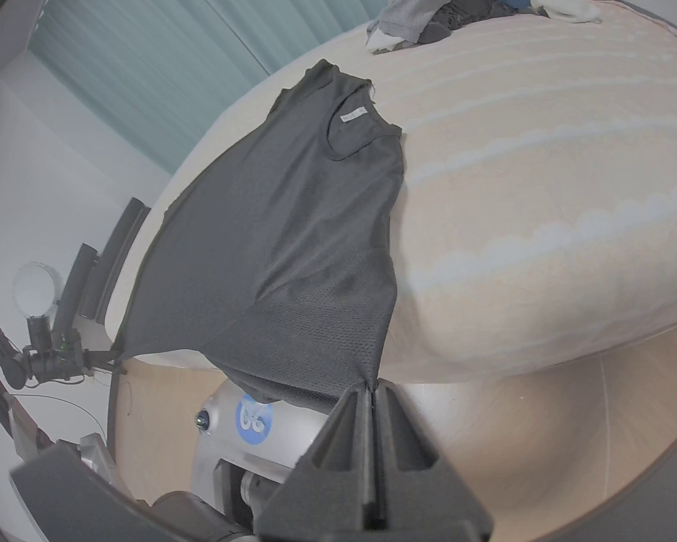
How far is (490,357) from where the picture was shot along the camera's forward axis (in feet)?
0.415

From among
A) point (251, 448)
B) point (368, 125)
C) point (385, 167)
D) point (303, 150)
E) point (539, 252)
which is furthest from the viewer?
point (251, 448)

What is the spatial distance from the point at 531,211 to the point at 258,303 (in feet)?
0.690

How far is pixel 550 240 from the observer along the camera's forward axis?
3.40 inches

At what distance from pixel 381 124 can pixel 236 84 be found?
195.1 centimetres

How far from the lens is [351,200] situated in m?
0.164

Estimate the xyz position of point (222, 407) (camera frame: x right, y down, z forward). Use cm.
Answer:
(-23.2, 26.3, 38.0)

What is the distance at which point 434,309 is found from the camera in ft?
0.385

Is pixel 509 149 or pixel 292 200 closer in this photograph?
pixel 509 149

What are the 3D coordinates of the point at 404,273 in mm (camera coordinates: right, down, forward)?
(38, 1, 128)

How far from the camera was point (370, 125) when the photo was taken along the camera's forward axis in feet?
0.642

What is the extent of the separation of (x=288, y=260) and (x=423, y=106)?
0.201 meters

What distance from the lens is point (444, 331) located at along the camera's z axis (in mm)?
118

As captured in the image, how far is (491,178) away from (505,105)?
3.84 inches

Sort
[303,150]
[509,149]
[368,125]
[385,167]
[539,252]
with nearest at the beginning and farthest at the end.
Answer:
[539,252] < [509,149] < [385,167] < [368,125] < [303,150]

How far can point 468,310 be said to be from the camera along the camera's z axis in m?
0.109

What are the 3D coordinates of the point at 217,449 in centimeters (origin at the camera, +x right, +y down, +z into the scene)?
(-24.5, 34.2, 34.5)

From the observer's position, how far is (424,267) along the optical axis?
0.122 m

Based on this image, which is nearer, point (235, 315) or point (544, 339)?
point (544, 339)

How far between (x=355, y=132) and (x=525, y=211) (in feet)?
0.567

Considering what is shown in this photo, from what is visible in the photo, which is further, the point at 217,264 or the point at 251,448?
the point at 251,448

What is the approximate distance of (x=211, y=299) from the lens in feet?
0.798

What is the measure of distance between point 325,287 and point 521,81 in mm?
272
